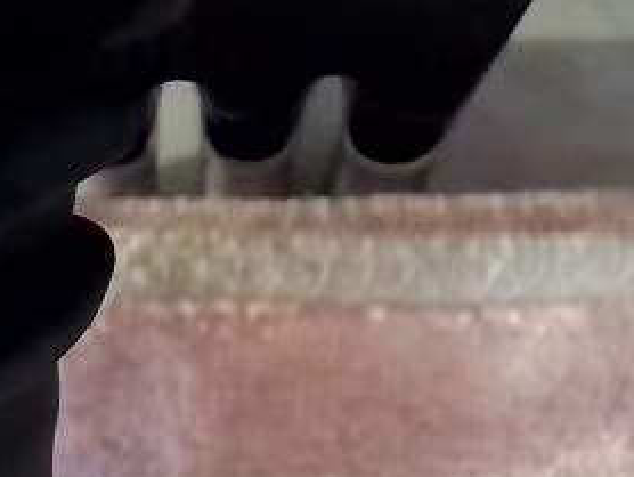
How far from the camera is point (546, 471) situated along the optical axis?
5.47 inches

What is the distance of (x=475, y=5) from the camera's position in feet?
0.344

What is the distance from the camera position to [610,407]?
0.141 metres

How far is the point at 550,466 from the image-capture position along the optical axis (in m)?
0.139

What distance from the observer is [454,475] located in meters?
0.132
